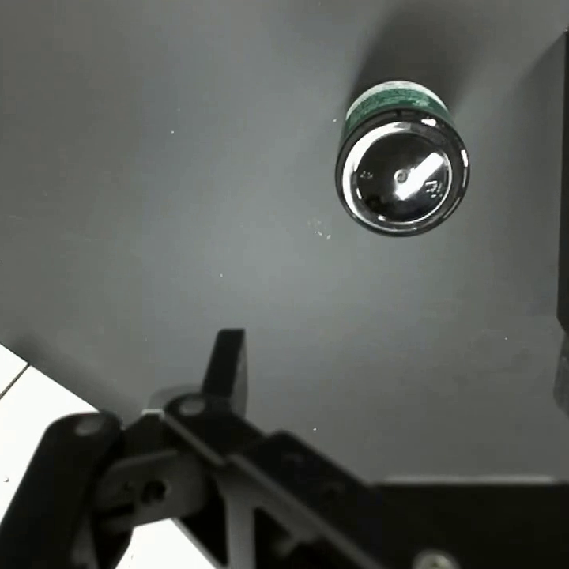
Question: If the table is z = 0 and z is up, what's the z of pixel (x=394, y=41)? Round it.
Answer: 0 cm

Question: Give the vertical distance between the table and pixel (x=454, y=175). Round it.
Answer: 12 cm

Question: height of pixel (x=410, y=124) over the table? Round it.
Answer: 12 cm

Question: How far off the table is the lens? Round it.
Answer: 39 cm

